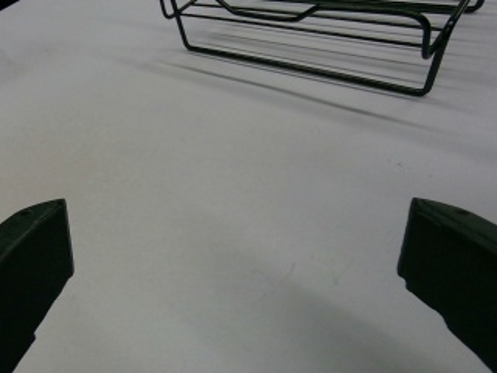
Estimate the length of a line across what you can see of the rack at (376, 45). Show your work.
True span ≈ 19.4 cm
Opposite edges: (187, 48), (444, 48)
Span in the image = 444 - 187 = 257 px
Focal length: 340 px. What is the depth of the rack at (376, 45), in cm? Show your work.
Distance = focal length * true span / span in the image = 340 * 19.4 / 257 = 25.7 cm
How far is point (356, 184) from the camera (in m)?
0.17
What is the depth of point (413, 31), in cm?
24.8
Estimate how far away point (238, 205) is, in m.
0.18
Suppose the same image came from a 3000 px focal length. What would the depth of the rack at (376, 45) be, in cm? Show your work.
Distance = focal length * true span / span in the image = 3000 * 19.4 / 257 = 226.5 cm
